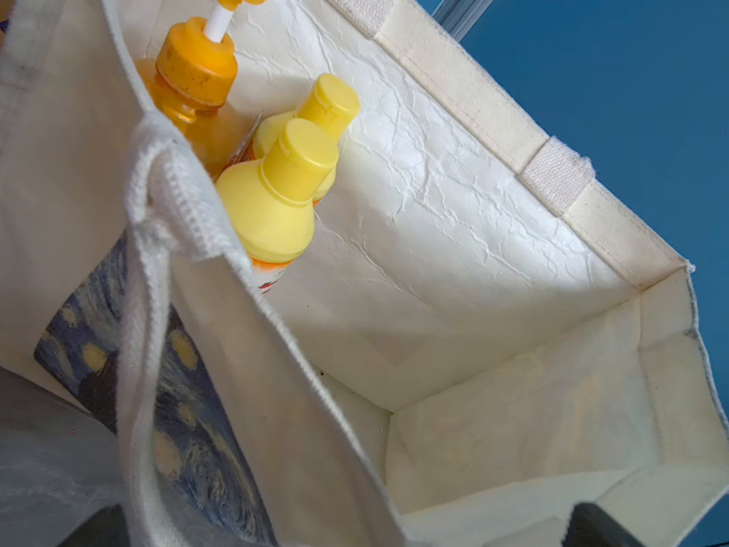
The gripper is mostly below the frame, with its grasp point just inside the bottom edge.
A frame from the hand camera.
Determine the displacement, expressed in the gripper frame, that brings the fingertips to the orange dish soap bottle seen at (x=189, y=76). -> left 3.0 inches, up 2.7 inches, forward 6.6 inches
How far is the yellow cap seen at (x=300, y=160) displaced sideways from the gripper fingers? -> left 0.9 inches
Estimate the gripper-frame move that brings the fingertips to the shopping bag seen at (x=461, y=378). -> right 3.9 inches, down 6.7 inches, forward 10.1 inches
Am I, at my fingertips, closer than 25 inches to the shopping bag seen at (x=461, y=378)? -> yes
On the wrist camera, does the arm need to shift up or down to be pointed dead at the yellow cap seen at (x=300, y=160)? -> up
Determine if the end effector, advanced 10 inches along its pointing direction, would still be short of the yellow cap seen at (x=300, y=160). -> no
